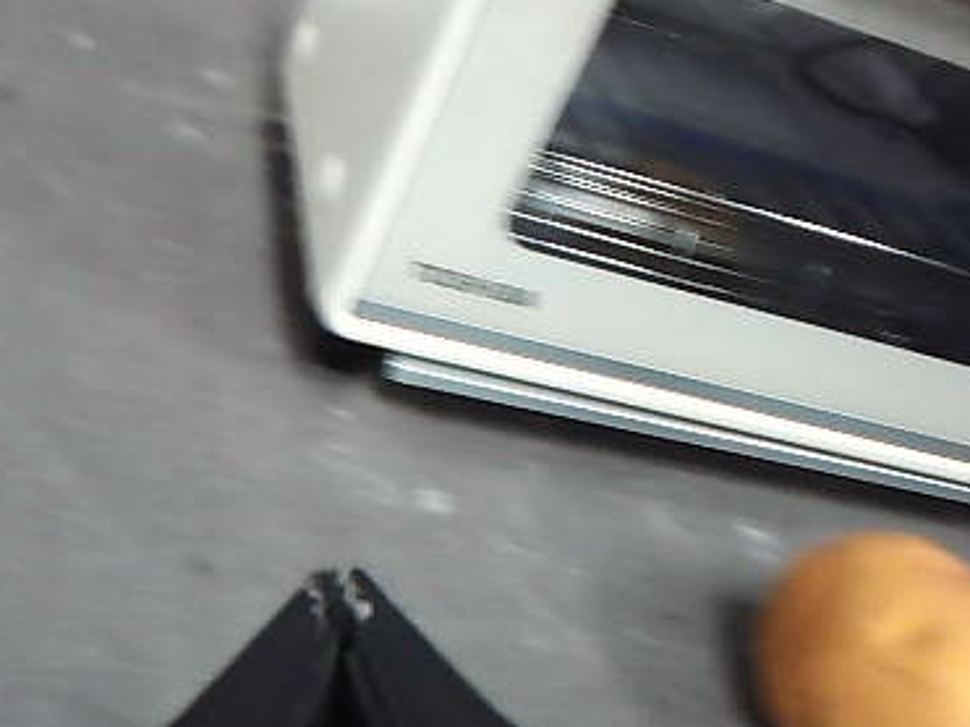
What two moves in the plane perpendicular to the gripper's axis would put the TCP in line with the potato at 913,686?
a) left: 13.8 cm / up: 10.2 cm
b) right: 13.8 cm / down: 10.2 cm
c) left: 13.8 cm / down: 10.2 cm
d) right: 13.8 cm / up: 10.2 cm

b)

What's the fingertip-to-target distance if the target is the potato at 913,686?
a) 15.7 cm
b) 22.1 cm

b)

